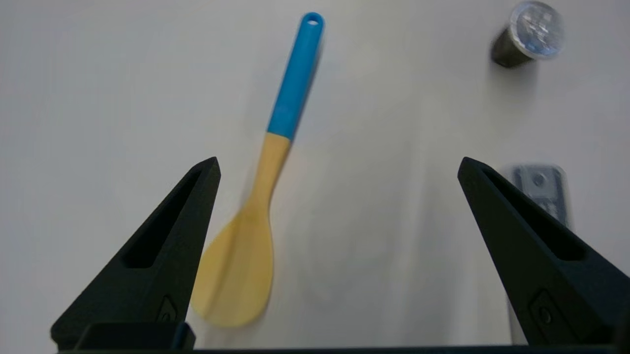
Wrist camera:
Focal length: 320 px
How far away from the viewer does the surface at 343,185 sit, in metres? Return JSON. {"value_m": 0.190}
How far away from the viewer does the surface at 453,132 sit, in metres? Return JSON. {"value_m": 0.200}
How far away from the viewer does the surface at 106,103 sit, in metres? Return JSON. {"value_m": 0.191}
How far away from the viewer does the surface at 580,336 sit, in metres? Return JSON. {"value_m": 0.066}
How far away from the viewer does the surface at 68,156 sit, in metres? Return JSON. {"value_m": 0.184}
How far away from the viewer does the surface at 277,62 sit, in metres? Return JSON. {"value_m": 0.202}
